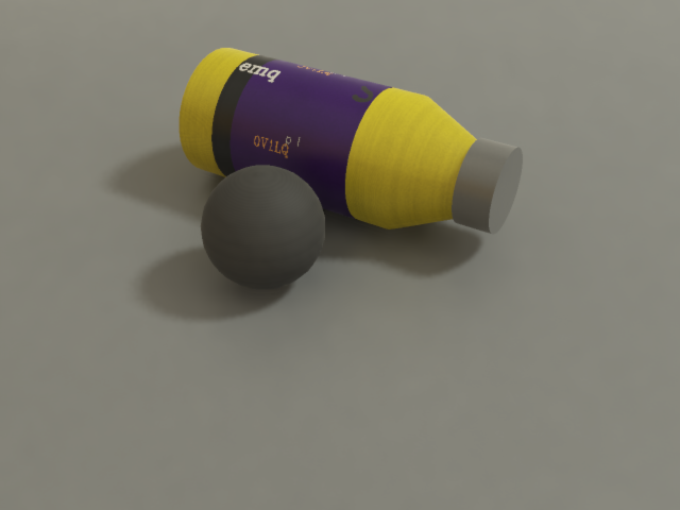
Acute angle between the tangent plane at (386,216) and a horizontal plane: 68°
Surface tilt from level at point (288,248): 77°
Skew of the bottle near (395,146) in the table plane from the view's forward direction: 60°
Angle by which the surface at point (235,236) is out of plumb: 26°
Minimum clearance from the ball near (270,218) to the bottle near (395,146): 0.9 centimetres
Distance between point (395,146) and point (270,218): 5.0 centimetres
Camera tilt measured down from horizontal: 37°
